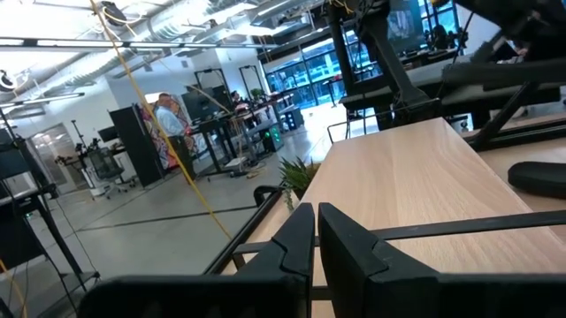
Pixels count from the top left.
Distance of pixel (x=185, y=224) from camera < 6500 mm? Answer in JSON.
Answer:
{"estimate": true}
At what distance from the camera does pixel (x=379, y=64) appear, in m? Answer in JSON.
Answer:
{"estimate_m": 0.736}
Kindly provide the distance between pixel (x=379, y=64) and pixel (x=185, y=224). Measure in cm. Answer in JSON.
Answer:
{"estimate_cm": 303.1}
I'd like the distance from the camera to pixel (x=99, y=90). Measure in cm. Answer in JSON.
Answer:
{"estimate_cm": 519.7}
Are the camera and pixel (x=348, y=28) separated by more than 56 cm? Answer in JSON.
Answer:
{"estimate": true}
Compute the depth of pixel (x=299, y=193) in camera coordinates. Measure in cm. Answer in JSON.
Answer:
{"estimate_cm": 65.8}
